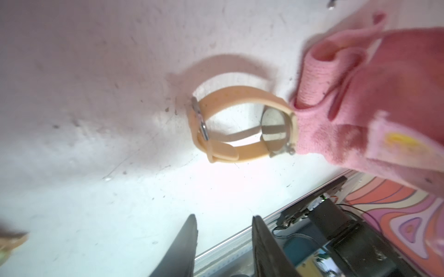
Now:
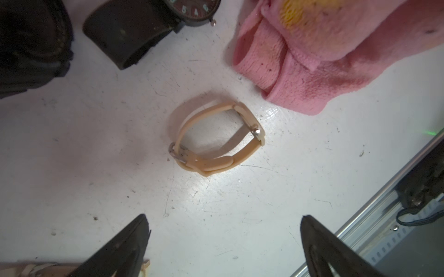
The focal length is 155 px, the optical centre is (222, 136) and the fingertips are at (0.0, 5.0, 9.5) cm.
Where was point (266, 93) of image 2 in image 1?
[296, 106]
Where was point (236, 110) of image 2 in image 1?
[292, 120]
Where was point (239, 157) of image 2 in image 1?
[244, 156]
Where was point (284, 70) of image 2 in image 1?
[323, 104]
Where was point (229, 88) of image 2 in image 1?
[279, 80]
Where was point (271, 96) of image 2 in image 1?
[301, 113]
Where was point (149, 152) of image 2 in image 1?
[150, 81]
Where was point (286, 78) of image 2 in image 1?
[320, 111]
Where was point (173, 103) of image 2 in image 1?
[228, 45]
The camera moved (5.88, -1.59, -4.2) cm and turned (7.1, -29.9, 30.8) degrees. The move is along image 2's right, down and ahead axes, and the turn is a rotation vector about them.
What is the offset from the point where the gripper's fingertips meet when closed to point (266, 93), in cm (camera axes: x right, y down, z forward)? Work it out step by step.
In image 1: (296, 106)
Lens distortion: small
With the camera's turn undone = (296, 106) rotated by (-7.1, 29.9, -30.8) degrees = (392, 40)
Parallax in x = 392 − 266 = 126 px
Pixels from centre = 392 − 222 = 170 px
Depth = (focal length × move right − pixels from centre × move ahead) ÷ parallax = (155 × 5.88 − 170 × (-4.2)) ÷ 126 = (911.4 − (-714)) ÷ 126 = 1625.4 ÷ 126 = 12.9 cm
Right of the camera ≈ 3.6 cm
Down from the camera ≈ -3.4 cm
Offset = (right, down, depth) − fingertips = (3.6, -3.4, 12.9) − (0.0, 5.0, 9.5) = (3.6, -8.4, 3.4) cm
Between the fingers? no
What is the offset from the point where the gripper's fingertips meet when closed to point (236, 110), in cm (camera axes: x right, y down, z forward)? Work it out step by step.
In image 1: (292, 120)
Lens distortion: small
With the camera's turn undone = (292, 120) rotated by (-7.1, 29.9, -30.8) degrees = (399, 59)
Parallax in x = 399 − 236 = 163 px
Pixels from centre = 399 − 222 = 177 px
Depth = (focal length × move right − pixels from centre × move ahead) ÷ parallax = (155 × 5.88 − 177 × (-4.2)) ÷ 163 = (911.4 − (-743.4)) ÷ 163 = 1654.8 ÷ 163 = 10.2 cm
Right of the camera = (x − centre x) × depth ÷ focal length = (236 − 222) × 10.2 ÷ 155 = 0.9 cm
Down from the camera = (y − centre y) × depth ÷ focal length = (110 − 136) × 10.2 ÷ 155 = -1.7 cm
Offset = (right, down, depth) − fingertips = (0.9, -1.7, 10.2) − (0.0, 5.0, 9.5) = (0.9, -6.7, 0.7) cm
Between the fingers? no
